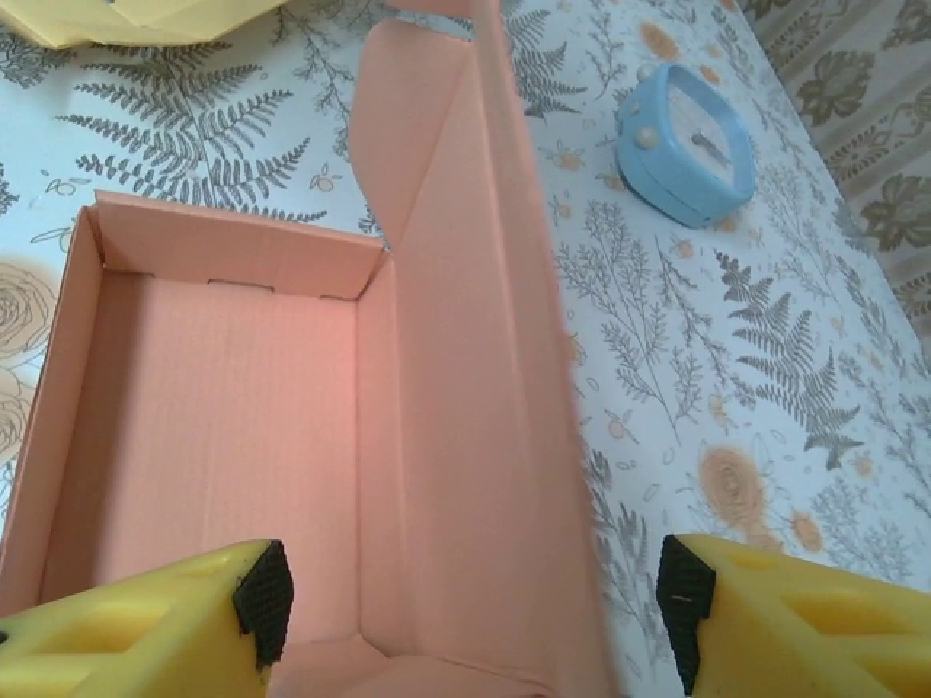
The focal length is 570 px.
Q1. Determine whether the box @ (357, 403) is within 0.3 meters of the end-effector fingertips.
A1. Yes

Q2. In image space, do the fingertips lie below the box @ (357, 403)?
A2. Yes

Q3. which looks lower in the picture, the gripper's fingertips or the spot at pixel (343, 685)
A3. The spot at pixel (343, 685)

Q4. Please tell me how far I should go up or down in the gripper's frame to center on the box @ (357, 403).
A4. 0.049 meters down

